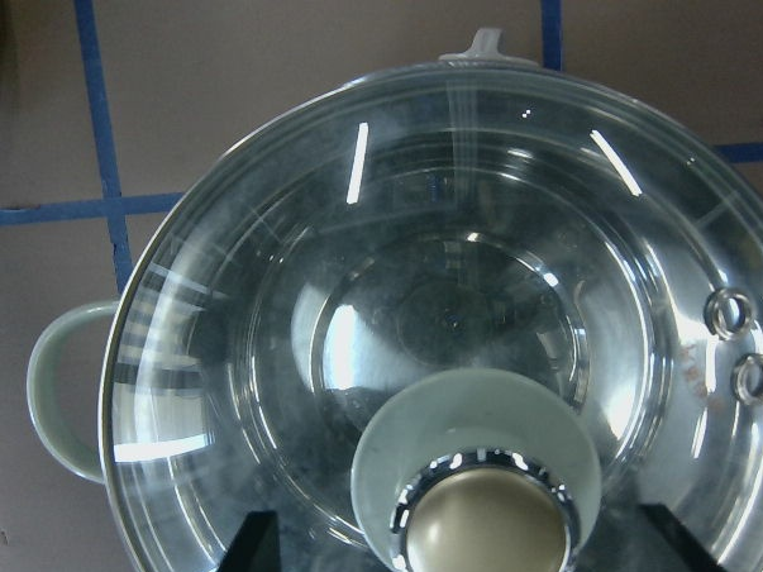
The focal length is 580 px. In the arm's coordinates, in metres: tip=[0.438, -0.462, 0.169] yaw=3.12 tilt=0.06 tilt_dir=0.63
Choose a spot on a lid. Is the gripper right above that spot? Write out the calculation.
Lid: pixel (333, 287)
Going straight down, the gripper lands at: (452, 519)
Error right in the image ≈ -0.052 m
Error up in the image ≈ 0.052 m
Image right, in the arm's axes = (cos(yaw), sin(yaw)) = (cos(3.12), sin(3.12)) = (-1.000, 0.022)
Image up, in the arm's axes = (-sin(yaw), cos(yaw)) = (-0.022, -1.000)
Move = error right * image right + error up * image up = -0.052 * (-1.000, 0.022) + 0.052 * (-0.022, -1.000) = (0.051, -0.053) m
New position = tip + move = (0.438, -0.462) + (0.051, -0.053) = (0.489, -0.515) m
Distance to move = sqrt(0.051^2 + (-0.053)^2) = 0.074 m
Lined up (within 0.02 m)? 0.074 >= 0.02, so no
